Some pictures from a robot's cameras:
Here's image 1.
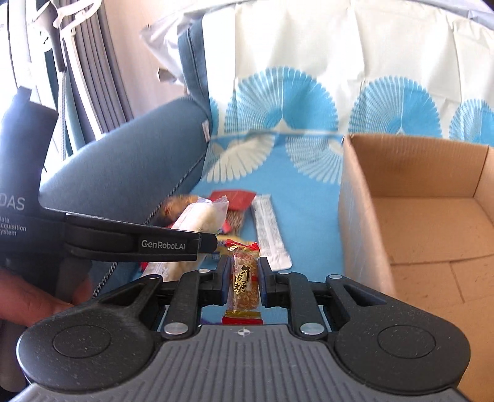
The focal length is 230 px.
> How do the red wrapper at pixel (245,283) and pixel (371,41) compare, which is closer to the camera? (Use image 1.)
the red wrapper at pixel (245,283)
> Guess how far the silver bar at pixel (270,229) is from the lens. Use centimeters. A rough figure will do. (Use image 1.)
roughly 33 cm
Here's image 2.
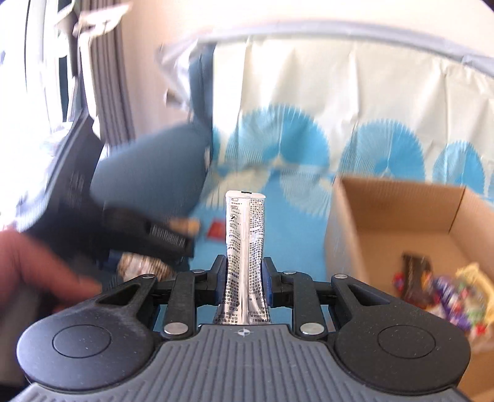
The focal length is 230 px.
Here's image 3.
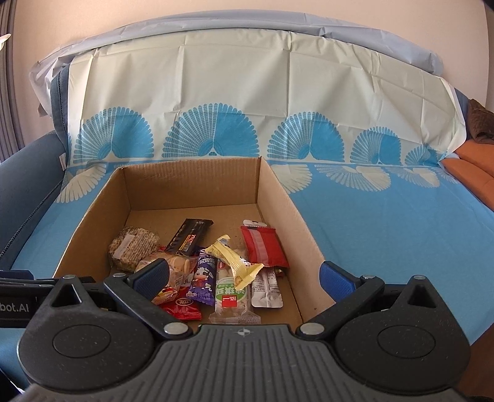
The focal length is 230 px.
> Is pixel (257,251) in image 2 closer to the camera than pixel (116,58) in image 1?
yes
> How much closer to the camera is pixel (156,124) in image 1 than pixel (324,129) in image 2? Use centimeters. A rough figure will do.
12 cm
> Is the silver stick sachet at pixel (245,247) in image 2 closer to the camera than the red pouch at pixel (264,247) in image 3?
yes
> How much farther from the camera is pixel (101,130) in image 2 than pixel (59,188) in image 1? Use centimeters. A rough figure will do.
48 cm
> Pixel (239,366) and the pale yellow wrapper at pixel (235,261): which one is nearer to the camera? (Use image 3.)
pixel (239,366)
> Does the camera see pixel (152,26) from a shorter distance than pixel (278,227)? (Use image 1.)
no
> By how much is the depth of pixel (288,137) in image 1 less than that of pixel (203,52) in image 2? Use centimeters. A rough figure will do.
8 cm
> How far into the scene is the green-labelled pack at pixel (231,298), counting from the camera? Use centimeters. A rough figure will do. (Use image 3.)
roughly 25 cm
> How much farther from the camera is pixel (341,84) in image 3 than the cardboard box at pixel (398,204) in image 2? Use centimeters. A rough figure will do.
31 cm
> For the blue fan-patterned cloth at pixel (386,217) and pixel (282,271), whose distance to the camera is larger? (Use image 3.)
the blue fan-patterned cloth at pixel (386,217)
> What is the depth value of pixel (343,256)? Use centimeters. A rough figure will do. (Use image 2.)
roughly 22 cm
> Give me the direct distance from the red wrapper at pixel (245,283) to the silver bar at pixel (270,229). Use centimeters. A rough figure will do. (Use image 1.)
roughly 22 cm
